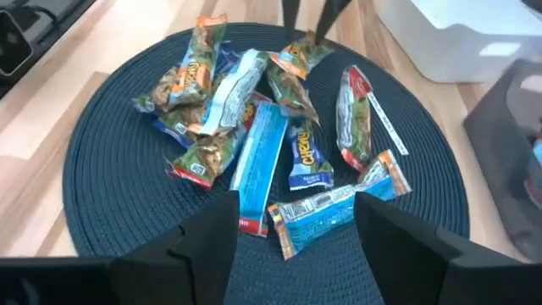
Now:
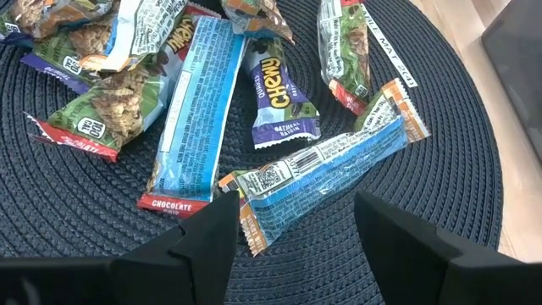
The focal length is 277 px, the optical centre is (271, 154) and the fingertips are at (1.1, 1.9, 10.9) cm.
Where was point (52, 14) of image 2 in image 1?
[178, 99]
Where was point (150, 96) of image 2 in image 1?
[227, 151]
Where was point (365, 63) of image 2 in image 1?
[367, 138]
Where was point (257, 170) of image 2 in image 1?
[291, 204]
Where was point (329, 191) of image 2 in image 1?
[337, 221]
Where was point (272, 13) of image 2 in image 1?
[307, 106]
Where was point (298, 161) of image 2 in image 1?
[318, 200]
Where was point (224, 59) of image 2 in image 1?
[274, 131]
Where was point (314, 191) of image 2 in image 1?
[327, 220]
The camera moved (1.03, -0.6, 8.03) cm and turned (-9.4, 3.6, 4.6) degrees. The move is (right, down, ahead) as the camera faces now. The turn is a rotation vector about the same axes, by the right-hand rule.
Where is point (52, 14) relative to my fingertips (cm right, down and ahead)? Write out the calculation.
Same point in image 1: (178, 99)
Lens distortion: small
Corrected for the turn = (178, 99) rotated by (9.4, -3.6, -4.6) degrees = (147, 57)
Disparity in x = 147 − 52 = 95 px
Pixels from centre = 147 − 271 = -124 px
Depth = (focal length × move right − pixels from centre × move ahead) ÷ disparity = (277 × 1.03 − (-124) × 8.03) ÷ 95 = (285.31 − (-995.72)) ÷ 95 = 1281.03 ÷ 95 = 13.5 cm
Right of the camera ≈ -10.9 cm
Down from the camera ≈ -6.9 cm
From the fingertips = (right, down, depth) − fingertips = (-10.9, -6.9, 13.5) − (1.1, 1.9, 10.9) = (-12.0, -8.8, 2.6) cm
Between the fingers? no
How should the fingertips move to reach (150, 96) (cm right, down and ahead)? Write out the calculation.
Same point in image 1: (227, 151)
Lens distortion: small
Corrected for the turn = (227, 151) rotated by (9.4, -3.6, -4.6) degrees = (206, 109)
Disparity in x = 206 − 150 = 56 px
Pixels from centre = 206 − 271 = -65 px
Depth = (focal length × move right − pixels from centre × move ahead) ÷ disparity = (277 × 1.03 − (-65) × 8.03) ÷ 56 = (285.31 − (-521.95)) ÷ 56 = 807.26 ÷ 56 = 14.4 cm
Right of the camera = (x − centre x) × depth ÷ focal length = (150 − 271) × 14.4 ÷ 277 = -6.3 cm
Down from the camera = (y − centre y) × depth ÷ focal length = (96 − 154) × 14.4 ÷ 277 = -3.0 cm
From the fingertips = (right, down, depth) − fingertips = (-6.3, -3.0, 14.4) − (1.1, 1.9, 10.9) = (-7.4, -4.9, 3.5) cm
Between the fingers? no
